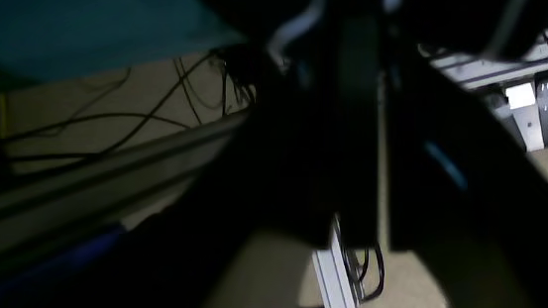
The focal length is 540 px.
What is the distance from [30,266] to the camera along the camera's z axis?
0.466m

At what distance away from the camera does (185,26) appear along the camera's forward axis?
9.28 inches

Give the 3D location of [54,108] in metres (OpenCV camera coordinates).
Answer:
(-0.419, -0.095, 1.151)

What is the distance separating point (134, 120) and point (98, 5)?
0.868 meters

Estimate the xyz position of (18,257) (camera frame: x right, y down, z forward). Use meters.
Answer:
(-0.183, 0.073, 0.452)

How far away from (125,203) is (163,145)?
0.286 ft

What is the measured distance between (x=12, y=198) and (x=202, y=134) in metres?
0.244

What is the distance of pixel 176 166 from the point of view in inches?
24.07

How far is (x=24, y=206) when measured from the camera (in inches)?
18.26

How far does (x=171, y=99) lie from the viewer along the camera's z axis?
1053mm

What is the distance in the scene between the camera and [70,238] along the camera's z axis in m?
0.495

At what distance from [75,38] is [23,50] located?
30 millimetres

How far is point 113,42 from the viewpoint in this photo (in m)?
0.253

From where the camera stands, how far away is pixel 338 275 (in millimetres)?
1009

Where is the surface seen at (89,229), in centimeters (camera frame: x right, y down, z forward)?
(-15.3, 6.1, 51.4)

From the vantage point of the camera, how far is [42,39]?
26.4 cm
